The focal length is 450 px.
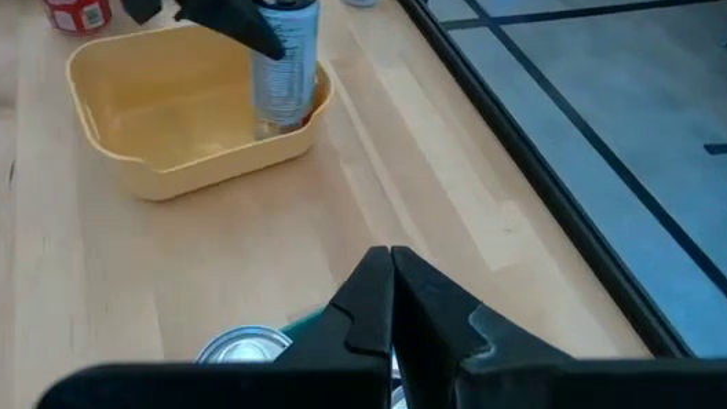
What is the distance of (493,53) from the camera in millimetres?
2125

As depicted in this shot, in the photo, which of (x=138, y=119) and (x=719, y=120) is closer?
(x=138, y=119)

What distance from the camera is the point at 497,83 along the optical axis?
199.3cm

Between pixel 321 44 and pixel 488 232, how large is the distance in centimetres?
31.2

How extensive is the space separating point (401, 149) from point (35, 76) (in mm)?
388

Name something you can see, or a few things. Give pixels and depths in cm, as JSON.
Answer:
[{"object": "can", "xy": [287, 86], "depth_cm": 36.9}]

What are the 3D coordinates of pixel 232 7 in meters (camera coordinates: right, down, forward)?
(-0.091, -0.137, 0.303)

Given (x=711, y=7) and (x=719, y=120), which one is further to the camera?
(x=711, y=7)

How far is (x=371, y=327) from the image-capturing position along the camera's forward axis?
0.068 metres

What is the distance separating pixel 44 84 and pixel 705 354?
5.843 feet

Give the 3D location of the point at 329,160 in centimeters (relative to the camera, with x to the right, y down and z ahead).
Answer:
(-3.5, -4.5, 45.3)

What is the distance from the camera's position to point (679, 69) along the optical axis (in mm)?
2339

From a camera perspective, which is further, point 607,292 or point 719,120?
point 719,120

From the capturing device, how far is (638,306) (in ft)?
1.325

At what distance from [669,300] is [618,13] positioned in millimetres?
1853

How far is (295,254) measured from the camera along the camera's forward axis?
1.268 feet

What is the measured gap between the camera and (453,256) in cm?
41.6

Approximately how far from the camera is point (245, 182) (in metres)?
0.419
